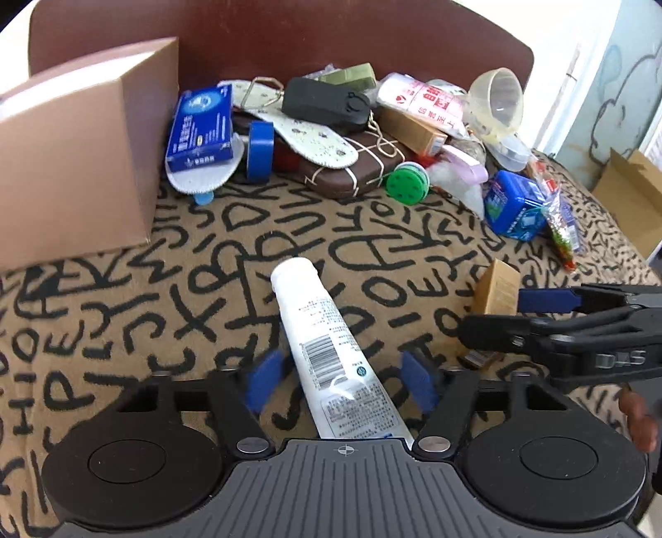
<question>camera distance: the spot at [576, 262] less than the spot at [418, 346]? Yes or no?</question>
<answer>no</answer>
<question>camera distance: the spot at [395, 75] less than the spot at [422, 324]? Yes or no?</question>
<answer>no</answer>
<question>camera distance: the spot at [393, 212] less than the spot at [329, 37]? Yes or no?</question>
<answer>yes</answer>
